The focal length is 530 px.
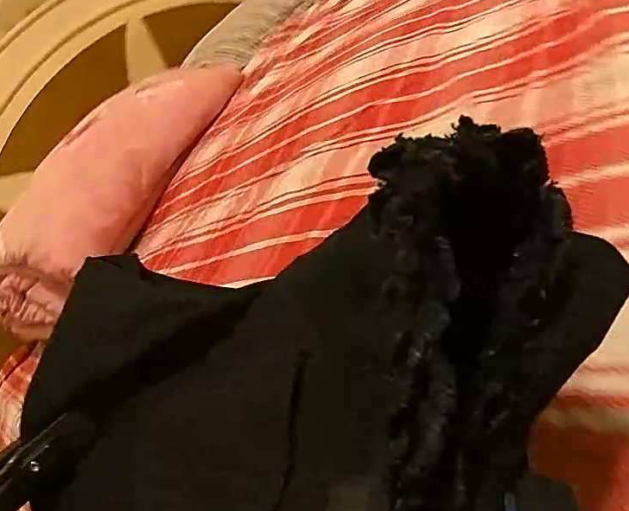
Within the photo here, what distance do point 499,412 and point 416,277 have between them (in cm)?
3.0

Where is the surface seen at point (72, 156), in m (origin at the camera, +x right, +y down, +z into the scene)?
(-0.430, -0.174, 0.850)

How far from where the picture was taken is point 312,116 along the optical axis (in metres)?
0.588

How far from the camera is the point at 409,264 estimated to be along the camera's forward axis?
9.9cm

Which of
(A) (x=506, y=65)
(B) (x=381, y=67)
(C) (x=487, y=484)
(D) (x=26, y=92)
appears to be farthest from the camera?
(D) (x=26, y=92)

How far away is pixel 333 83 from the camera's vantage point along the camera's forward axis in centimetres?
60.4

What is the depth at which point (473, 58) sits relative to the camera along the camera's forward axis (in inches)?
16.43

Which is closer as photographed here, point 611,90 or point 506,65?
point 611,90

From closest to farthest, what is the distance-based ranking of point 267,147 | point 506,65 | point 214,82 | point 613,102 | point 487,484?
point 487,484
point 613,102
point 506,65
point 267,147
point 214,82

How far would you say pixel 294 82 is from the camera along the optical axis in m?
0.763

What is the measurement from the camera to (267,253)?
0.442 meters

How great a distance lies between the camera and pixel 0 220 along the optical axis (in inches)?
43.67

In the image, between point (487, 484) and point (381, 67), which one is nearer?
point (487, 484)

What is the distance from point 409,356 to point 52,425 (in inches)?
7.87

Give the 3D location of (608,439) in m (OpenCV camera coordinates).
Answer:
(0.095, 0.061, 0.148)

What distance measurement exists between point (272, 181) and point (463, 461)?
1.569 feet

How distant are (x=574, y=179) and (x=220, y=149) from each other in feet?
2.073

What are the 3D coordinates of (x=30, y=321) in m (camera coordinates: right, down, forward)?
(-0.504, 0.100, 0.830)

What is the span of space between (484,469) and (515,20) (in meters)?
0.434

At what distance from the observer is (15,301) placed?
0.821 m

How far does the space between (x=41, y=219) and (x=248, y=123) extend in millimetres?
364

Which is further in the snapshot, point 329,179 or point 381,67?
point 381,67

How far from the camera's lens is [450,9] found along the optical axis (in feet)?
1.756
